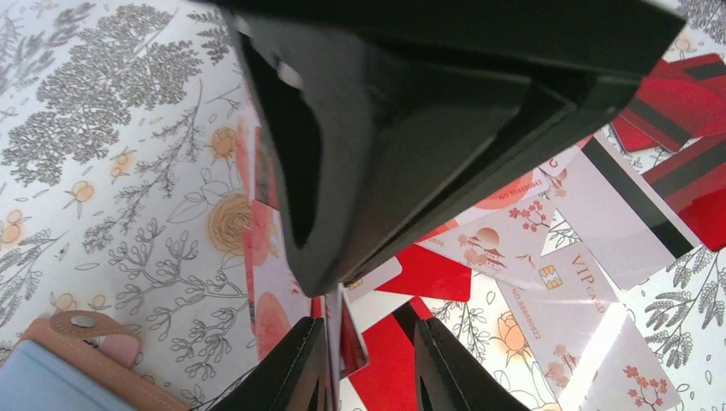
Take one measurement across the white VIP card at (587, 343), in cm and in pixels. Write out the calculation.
Actual size ≈ 5.3 cm
Endpoints: (544, 371), (629, 318)
Size in pixels = √((629 - 544)² + (371 - 318)²) = 100 px
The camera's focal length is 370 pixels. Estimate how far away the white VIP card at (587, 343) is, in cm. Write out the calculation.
Depth = focal length · actual size / size in pixels = 370 · 5.3 / 100 = 19.6 cm
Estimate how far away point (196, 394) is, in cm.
18.8
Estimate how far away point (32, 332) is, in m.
0.199
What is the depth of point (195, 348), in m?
0.195
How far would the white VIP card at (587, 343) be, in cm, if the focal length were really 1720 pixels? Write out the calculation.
Depth = focal length · actual size / size in pixels = 1720 · 5.3 / 100 = 91.2 cm
